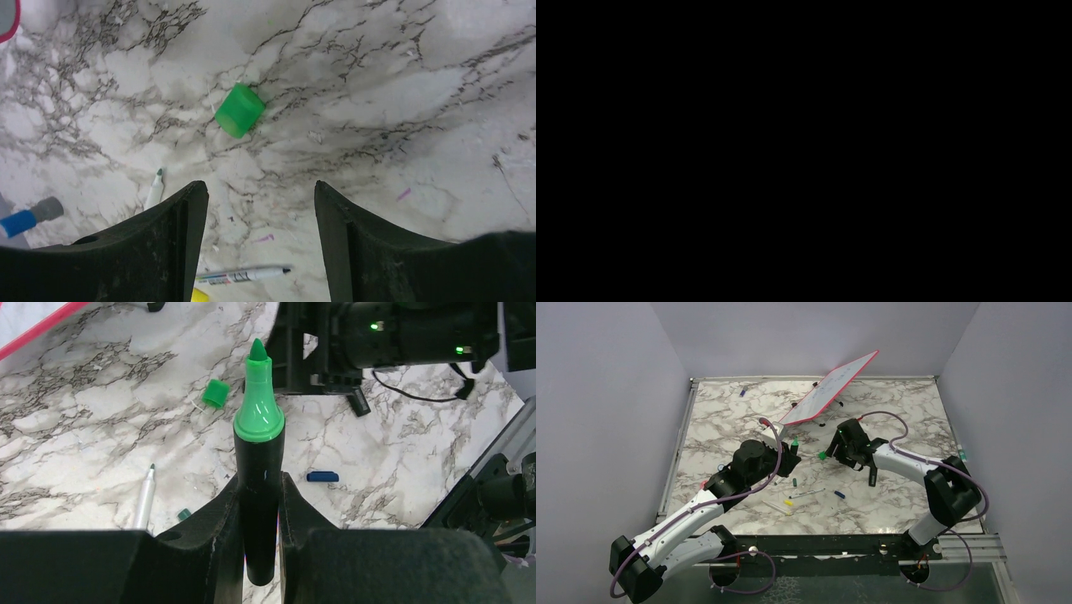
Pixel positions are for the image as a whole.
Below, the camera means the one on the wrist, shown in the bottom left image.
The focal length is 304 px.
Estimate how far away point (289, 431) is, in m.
0.403
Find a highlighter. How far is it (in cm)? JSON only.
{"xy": [258, 444], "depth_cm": 9.1}
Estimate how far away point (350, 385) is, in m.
0.296
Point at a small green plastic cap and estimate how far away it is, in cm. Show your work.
Location: (215, 394)
Edge pixels: (210, 406), (220, 380)
Apparent size = √((220 - 210)² + (406 - 380)²) = 28 px
Actual size ≈ 3.5 cm
Depth = focal length · actual size / apparent size = 304 · 3.5 / 28 = 38.0 cm
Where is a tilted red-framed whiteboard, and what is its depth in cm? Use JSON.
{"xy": [43, 304], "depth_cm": 23.5}
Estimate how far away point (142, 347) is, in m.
0.373
